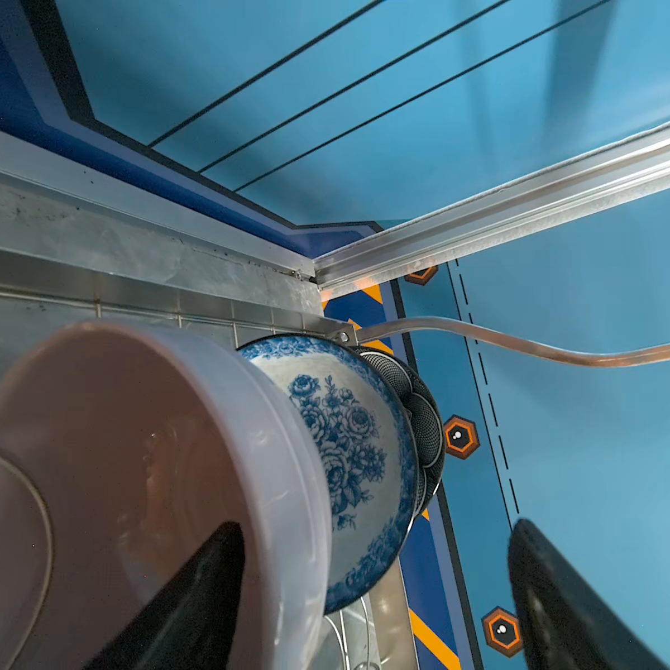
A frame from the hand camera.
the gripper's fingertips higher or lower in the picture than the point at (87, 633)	higher
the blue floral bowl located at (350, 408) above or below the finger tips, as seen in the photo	above
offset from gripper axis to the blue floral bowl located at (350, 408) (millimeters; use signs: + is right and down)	-17, 45
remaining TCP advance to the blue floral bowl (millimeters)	109
